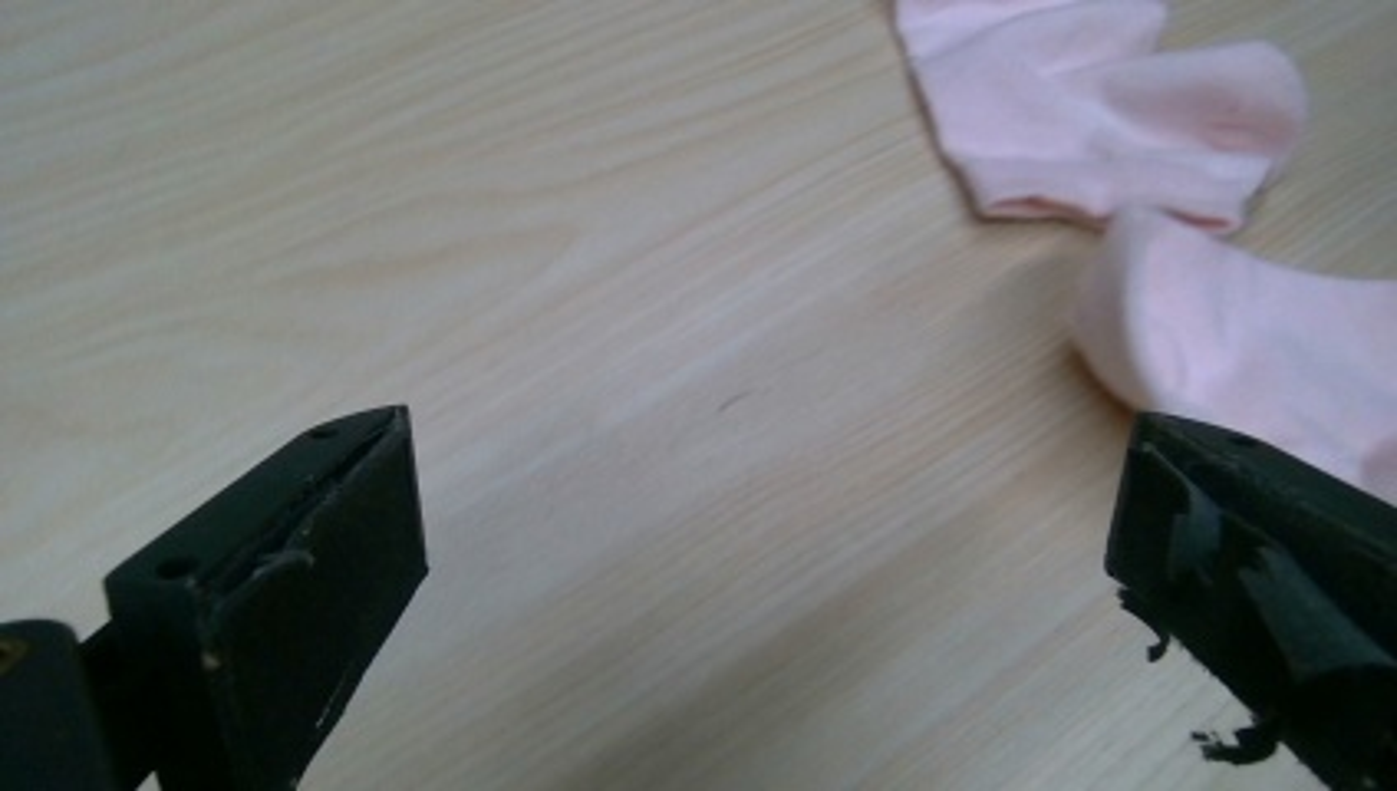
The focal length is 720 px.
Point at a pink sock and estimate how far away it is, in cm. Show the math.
Position in the image: (1088, 123)
Edges: (928, 100), (1300, 122)
Span in the image = √((1300 - 928)² + (122 - 100)²) = 373 px
True span ≈ 10.6 cm
Depth = focal length × true span / span in the image = 720 × 10.6 / 373 = 20.5 cm
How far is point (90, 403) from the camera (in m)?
0.15
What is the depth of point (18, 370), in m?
0.15
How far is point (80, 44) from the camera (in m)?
0.20
